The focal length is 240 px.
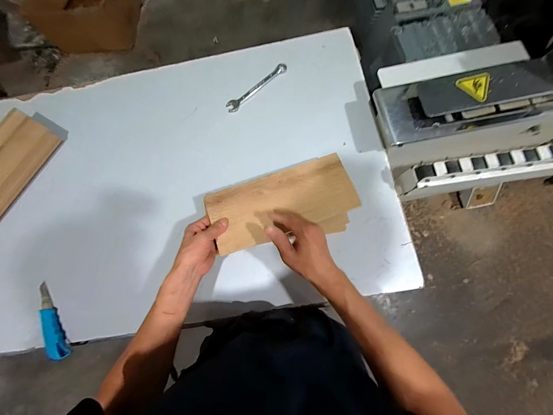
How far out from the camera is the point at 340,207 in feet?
1.64

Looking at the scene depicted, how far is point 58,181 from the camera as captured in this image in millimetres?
668

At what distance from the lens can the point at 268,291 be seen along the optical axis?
1.773 feet

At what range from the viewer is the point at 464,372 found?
4.127 ft

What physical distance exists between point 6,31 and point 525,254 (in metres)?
3.76

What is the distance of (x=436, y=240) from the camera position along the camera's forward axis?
4.575 ft

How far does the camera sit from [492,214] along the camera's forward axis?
142.0cm

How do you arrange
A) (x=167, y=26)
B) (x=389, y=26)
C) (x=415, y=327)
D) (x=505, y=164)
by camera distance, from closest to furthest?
(x=505, y=164) < (x=389, y=26) < (x=415, y=327) < (x=167, y=26)

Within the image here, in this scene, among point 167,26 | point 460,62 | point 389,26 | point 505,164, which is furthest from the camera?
point 167,26

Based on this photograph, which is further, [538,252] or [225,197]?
[538,252]

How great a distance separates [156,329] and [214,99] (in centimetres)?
55.7

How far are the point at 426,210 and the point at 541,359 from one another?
0.93m

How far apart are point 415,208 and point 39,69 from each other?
280.1cm

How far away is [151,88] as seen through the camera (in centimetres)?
68.8

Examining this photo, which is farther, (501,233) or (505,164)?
(501,233)

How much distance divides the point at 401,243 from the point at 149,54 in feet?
7.14

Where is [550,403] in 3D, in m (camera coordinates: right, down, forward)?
(1.393, 0.997, 1.228)

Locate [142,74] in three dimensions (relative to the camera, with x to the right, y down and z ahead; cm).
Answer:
(-38.3, -38.1, 69.0)

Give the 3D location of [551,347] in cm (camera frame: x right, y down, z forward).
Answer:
(146.2, 74.5, 128.1)

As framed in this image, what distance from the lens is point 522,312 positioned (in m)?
1.33

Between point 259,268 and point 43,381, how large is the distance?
74.74 inches

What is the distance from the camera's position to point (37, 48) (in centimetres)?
173.0

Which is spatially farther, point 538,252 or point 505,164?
point 538,252
